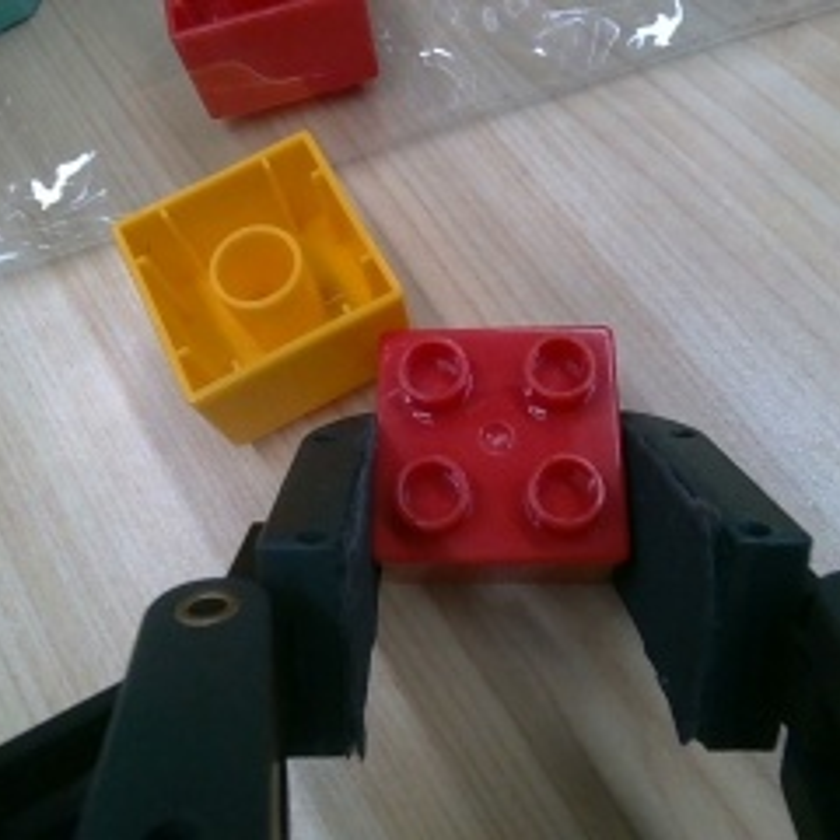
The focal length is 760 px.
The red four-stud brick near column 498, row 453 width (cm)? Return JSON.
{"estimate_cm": 2.7}
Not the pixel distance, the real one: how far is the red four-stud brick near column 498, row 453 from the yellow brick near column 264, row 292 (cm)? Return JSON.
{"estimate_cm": 4.8}
